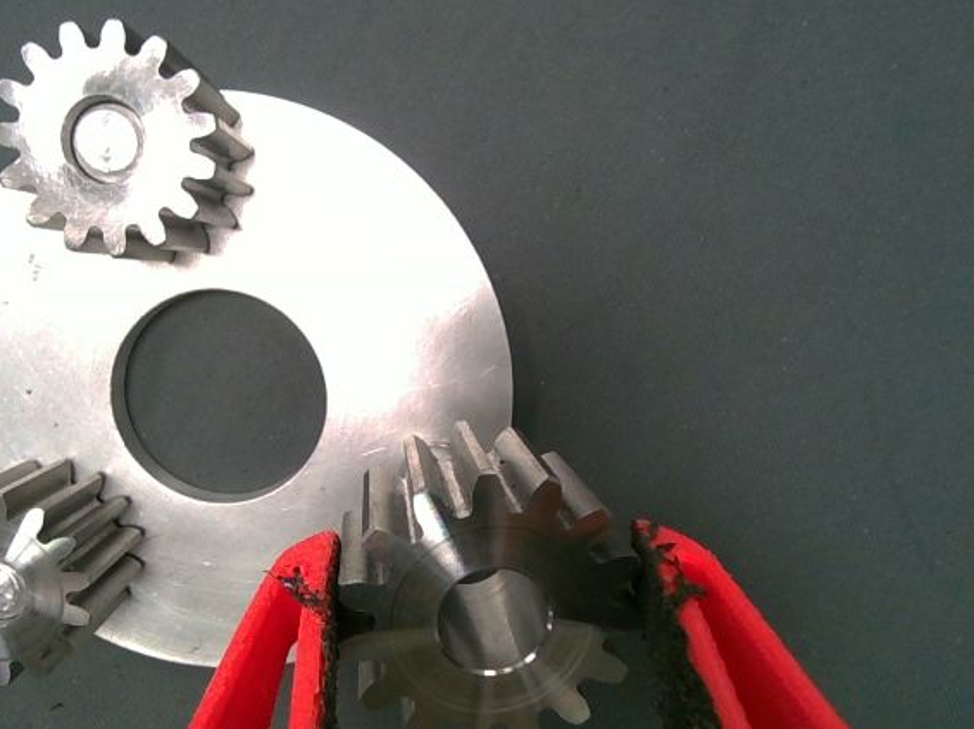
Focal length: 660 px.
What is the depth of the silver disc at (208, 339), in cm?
15.8
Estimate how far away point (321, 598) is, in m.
0.080
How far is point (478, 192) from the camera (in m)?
0.159
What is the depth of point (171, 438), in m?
0.165
